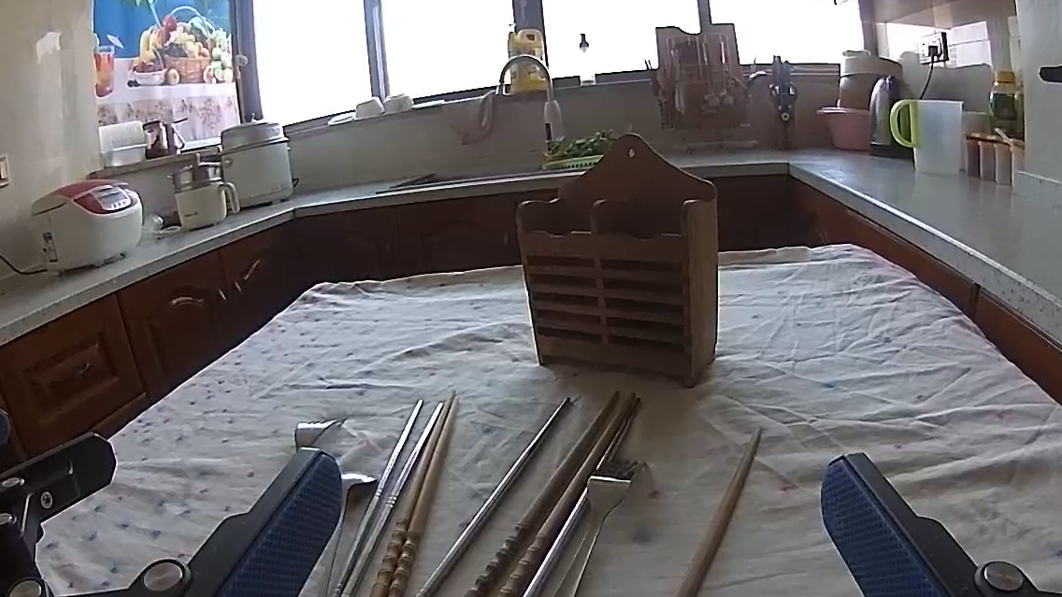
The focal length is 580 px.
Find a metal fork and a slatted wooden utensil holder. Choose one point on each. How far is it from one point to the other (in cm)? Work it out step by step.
Metal fork: pixel (605, 487), depth ≈ 31.5 cm
Slatted wooden utensil holder: pixel (621, 255), depth ≈ 42.2 cm
Difference in the image plane ≈ 13.8 cm
Depth difference = 42.2 − 31.5 = 10.7 cm
Total distance = √(difference in the image plane² + depth difference²) = √(13.8² + 10.7²) = 17.5 cm
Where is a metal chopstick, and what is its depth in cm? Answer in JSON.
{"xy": [522, 461], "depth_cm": 34.6}
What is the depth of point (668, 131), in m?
1.842
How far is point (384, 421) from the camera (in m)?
0.409
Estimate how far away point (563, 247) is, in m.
0.447
